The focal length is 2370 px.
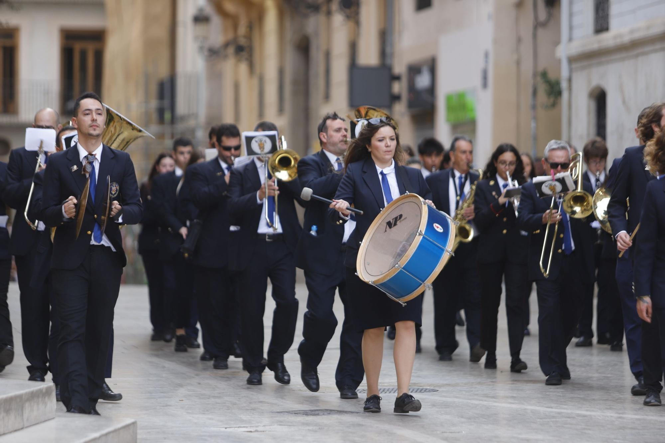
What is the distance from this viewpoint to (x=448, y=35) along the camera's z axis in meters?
44.7

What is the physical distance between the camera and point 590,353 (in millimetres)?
22484

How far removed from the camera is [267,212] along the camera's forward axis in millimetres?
18391

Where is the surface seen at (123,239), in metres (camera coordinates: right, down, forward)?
(-3.66, 0.32, 41.50)

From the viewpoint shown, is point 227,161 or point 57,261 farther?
point 227,161

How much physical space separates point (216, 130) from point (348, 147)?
4937 millimetres

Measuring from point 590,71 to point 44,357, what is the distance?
823 inches

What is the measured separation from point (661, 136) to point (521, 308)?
17.4 ft

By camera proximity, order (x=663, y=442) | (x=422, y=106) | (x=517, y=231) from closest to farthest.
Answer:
1. (x=663, y=442)
2. (x=517, y=231)
3. (x=422, y=106)

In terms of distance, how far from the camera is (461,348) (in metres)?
23.7

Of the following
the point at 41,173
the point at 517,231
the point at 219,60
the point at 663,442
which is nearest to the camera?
the point at 663,442

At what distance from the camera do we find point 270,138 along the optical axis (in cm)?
1867

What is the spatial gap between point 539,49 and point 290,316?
82.4 ft

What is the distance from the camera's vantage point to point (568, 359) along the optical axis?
21578mm

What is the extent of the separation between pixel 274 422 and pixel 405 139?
115ft

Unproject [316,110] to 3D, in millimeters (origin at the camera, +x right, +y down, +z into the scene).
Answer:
(-410, -2815, 60125)

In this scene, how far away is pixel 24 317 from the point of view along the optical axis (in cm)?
1772

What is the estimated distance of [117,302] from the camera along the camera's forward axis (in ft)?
107

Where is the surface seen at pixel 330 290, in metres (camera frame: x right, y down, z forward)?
(-0.01, 0.50, 17.06)

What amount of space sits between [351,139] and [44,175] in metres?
2.63

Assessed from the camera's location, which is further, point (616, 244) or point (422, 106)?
point (422, 106)

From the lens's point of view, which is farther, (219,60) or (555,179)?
(219,60)

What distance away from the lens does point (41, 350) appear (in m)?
17.7
